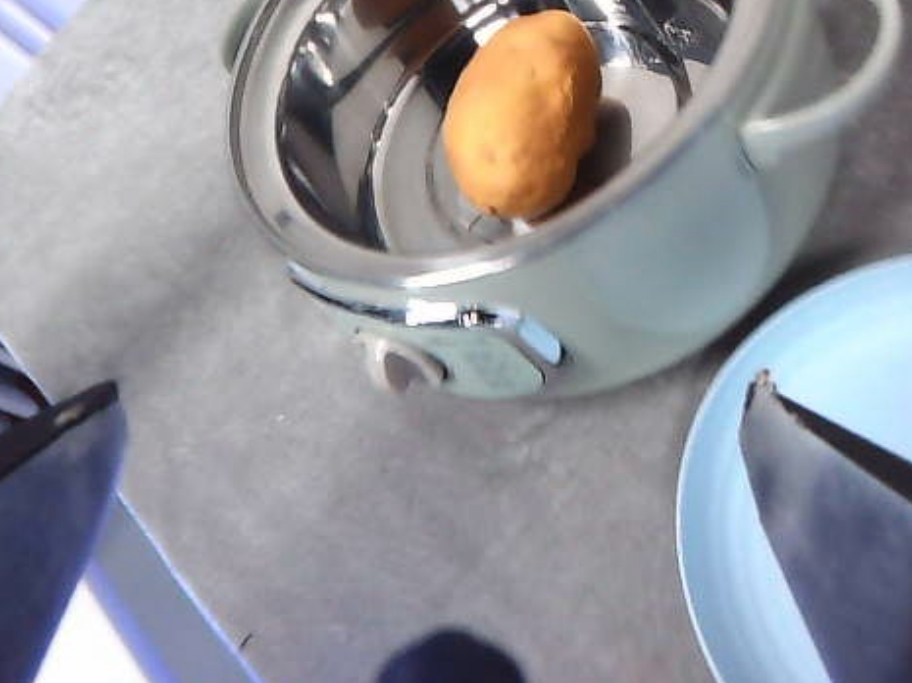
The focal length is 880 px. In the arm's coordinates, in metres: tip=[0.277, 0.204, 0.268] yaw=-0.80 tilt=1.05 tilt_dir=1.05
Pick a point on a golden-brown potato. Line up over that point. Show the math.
Golden-brown potato: at (524, 110)
Where the gripper would land: (713, 667)
Error right in the image ~ -0.027 m
Error up in the image ~ 0.193 m
Image right, in the arm's axes = (cos(yaw), sin(yaw)) = (cos(-0.80), sin(-0.80)) = (0.697, -0.717)
Image up, in the arm's axes = (-sin(yaw), cos(yaw)) = (0.717, 0.697)
Move = error right * image right + error up * image up = -0.027 * (0.697, -0.717) + 0.193 * (0.717, 0.697) = (0.120, 0.154) m
Target = tip + move = (0.277, 0.204) + (0.120, 0.154) = (0.397, 0.358) m
Length of the move = sqrt(0.120**2 + 0.154**2) = 0.195 m
Lined up before the move (within 0.02 m)? 0.195 >= 0.02, so no
